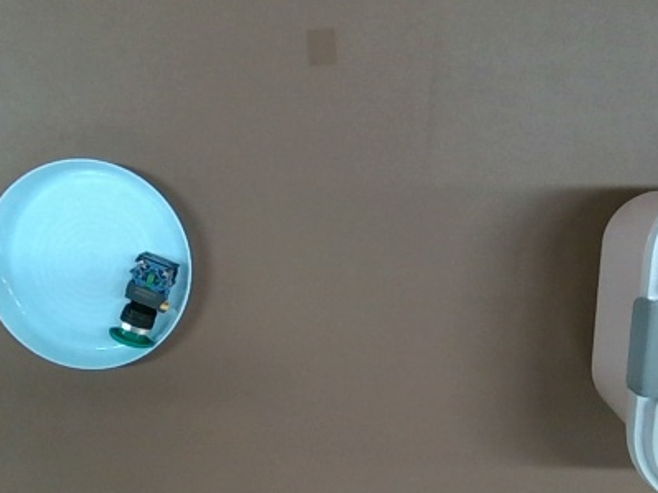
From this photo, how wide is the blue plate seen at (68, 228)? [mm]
187
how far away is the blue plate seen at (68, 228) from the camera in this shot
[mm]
566
